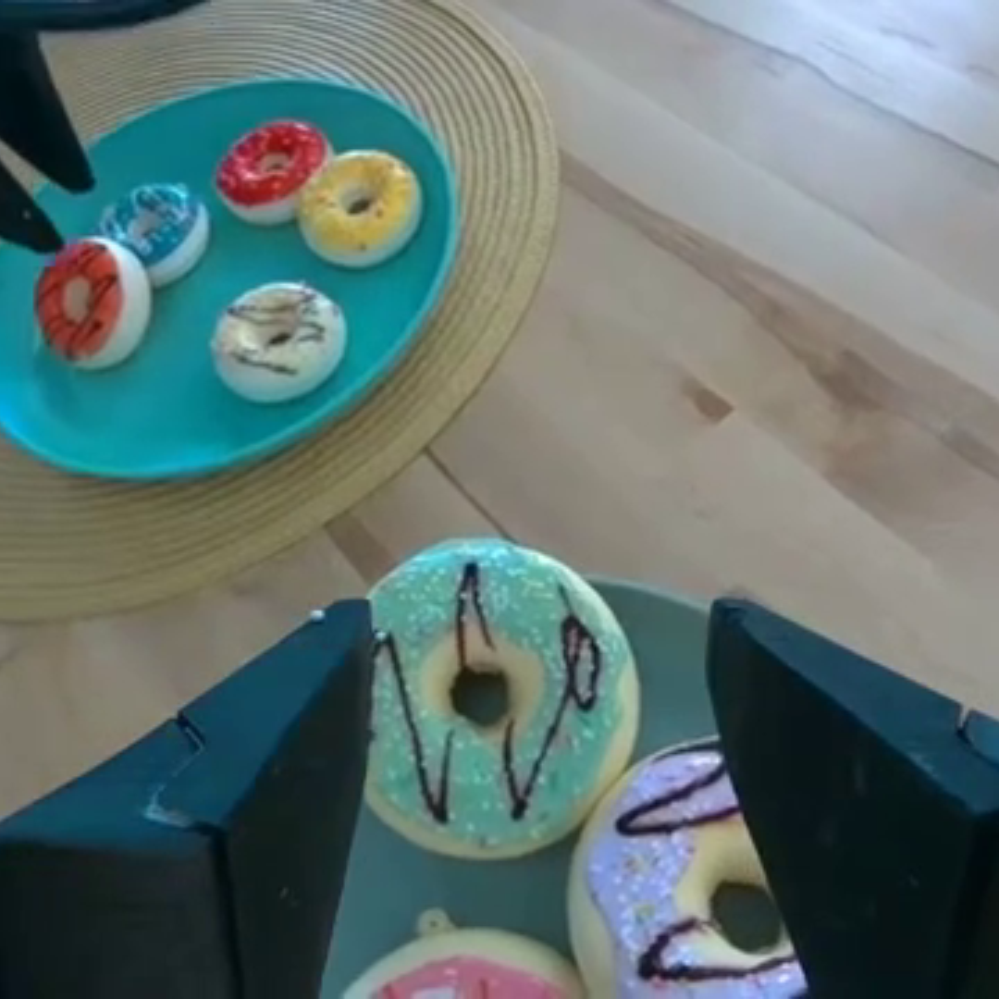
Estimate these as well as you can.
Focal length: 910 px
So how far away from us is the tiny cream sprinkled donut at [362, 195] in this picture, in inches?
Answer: 13.9 in.
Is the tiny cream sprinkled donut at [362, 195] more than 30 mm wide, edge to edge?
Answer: Yep.
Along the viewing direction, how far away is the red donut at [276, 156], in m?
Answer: 0.374 m.
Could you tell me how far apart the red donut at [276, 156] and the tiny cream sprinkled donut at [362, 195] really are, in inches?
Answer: 2.0 in.
